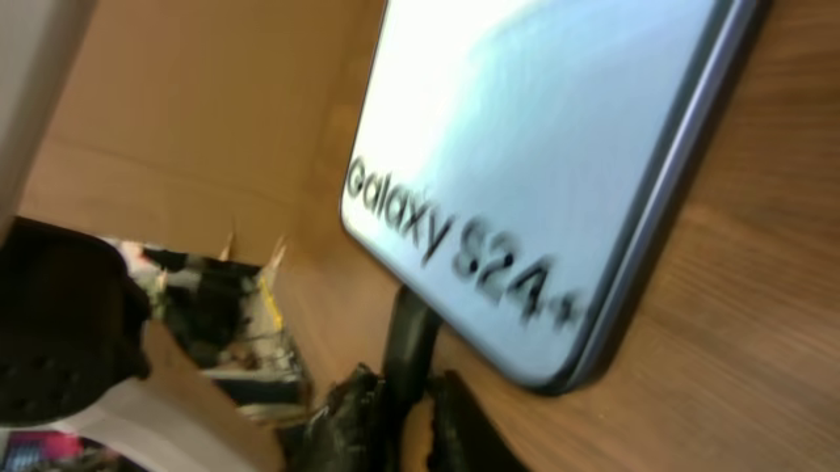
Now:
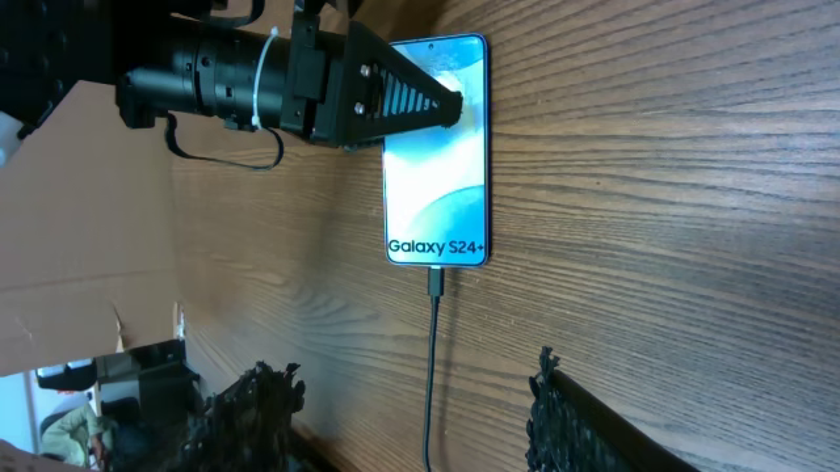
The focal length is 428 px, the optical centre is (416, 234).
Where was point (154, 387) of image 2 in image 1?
[213, 290]
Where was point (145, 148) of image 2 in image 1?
[316, 87]
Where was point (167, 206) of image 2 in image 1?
[312, 146]
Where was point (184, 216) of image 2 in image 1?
[325, 163]
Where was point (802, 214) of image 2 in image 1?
out of view
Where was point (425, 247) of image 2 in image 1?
moved
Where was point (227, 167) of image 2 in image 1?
hidden
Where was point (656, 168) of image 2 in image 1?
out of view
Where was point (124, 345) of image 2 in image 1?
[228, 255]
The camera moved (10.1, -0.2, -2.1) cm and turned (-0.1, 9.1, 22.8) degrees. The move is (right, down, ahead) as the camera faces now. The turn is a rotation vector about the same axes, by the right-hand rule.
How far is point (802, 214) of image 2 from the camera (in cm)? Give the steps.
Same point in image 1: out of view, so can't triangulate
Depth ≈ 18.3 cm
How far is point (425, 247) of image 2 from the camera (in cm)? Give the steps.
Same point in image 1: it moved, so can't triangulate
Depth ≈ 31.9 cm
